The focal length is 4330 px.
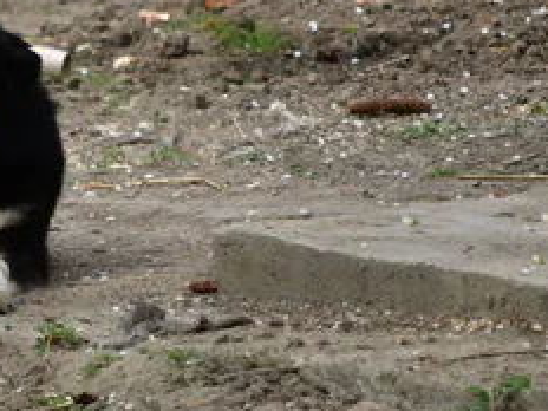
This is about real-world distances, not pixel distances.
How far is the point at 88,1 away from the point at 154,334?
9.57 m

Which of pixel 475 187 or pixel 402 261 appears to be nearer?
pixel 402 261

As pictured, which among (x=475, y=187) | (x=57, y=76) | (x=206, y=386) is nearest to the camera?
(x=206, y=386)

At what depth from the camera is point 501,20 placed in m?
17.9

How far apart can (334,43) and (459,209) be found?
622 centimetres

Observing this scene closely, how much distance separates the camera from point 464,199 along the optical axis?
1226 cm

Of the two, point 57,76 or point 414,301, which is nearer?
point 414,301

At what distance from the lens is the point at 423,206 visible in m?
11.9

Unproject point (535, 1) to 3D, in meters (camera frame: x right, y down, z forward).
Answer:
(1.10, -0.86, 18.18)

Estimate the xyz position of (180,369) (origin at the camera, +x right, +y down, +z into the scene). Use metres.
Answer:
(-0.21, 0.37, 9.65)

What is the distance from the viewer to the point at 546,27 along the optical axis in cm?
1746

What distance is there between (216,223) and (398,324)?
3527 mm

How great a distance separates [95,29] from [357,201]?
214 inches

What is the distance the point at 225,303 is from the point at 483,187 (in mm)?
2518

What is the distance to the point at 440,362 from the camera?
9229 millimetres

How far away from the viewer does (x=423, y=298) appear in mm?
10242

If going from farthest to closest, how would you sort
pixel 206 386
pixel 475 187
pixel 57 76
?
pixel 57 76, pixel 475 187, pixel 206 386

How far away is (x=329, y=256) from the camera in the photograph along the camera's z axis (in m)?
10.7

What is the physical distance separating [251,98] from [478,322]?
23.3ft

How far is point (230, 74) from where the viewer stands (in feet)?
57.6

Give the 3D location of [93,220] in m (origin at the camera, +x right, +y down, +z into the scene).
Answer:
(-0.59, 0.05, 14.15)

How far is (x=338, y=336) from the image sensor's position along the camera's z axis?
1001 cm

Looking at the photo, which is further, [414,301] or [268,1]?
[268,1]
